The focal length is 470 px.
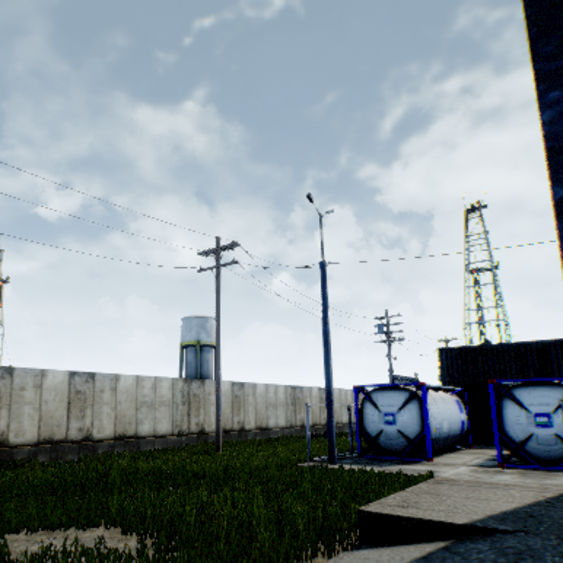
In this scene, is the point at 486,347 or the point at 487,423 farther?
the point at 486,347

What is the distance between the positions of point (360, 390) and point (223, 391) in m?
9.31

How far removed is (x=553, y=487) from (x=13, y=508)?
10.6 meters

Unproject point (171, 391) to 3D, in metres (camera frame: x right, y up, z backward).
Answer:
(-5.70, -5.72, -22.96)

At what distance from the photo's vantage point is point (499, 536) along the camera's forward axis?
611cm

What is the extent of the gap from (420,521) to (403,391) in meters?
13.2

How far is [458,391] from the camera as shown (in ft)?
79.6

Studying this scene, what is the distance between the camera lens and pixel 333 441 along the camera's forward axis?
17.2 metres

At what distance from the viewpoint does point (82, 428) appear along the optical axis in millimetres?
18205

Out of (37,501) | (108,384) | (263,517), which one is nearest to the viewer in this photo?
(263,517)

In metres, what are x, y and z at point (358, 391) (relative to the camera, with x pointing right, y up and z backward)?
(3.17, -4.85, -20.41)

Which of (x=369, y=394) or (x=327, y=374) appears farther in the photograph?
(x=369, y=394)

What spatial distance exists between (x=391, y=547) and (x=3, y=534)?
6.51 metres

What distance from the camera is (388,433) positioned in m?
19.3

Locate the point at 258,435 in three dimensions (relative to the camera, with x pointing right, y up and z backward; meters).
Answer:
(-1.52, -9.77, -28.64)

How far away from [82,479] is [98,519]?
16.1ft

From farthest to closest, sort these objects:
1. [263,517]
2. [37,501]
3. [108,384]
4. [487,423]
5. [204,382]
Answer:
1. [487,423]
2. [204,382]
3. [108,384]
4. [37,501]
5. [263,517]

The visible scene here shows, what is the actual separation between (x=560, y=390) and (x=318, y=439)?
45.7 ft

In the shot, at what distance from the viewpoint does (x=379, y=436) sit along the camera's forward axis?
1951 cm

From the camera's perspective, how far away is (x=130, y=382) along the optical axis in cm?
2083

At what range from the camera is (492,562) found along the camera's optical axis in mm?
4934

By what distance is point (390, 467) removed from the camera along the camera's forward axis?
16407 mm

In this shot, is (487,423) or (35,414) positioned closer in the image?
(35,414)
